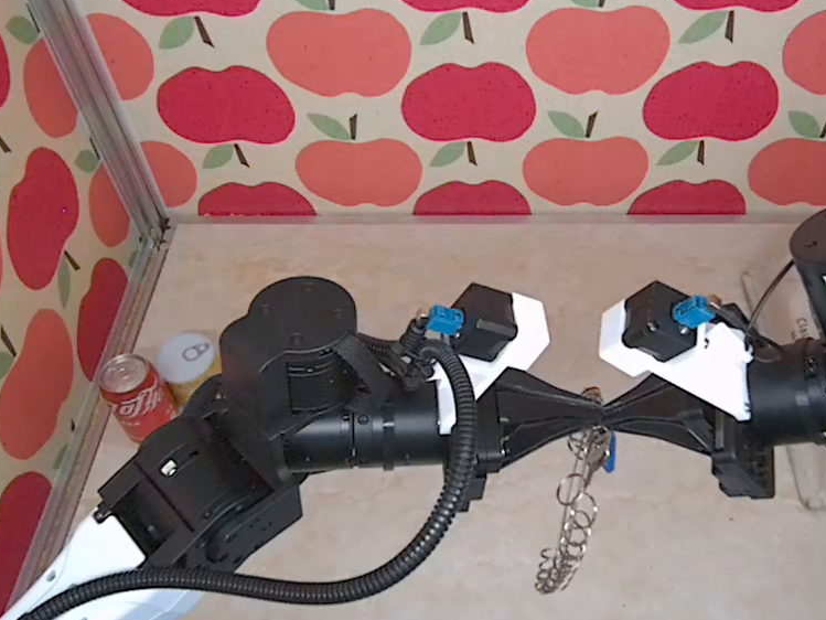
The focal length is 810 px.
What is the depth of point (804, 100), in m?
1.122
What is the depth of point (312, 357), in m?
0.414
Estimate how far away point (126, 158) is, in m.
1.174
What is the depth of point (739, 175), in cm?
122.3
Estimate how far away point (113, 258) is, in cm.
119.8
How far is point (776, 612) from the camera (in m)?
0.865
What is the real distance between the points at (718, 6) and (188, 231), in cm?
83.2
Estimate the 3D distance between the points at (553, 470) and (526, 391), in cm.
6.3
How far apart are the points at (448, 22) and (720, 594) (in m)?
0.763
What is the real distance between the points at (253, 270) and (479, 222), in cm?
35.1
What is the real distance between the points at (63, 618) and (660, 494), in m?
0.685
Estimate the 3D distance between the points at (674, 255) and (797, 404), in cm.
79.0
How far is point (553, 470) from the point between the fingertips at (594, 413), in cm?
4.6
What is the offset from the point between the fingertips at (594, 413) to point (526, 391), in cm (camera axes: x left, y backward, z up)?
4.5, 2.5, 1.7
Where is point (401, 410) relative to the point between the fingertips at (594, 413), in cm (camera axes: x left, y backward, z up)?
12.0, 4.7, 0.8
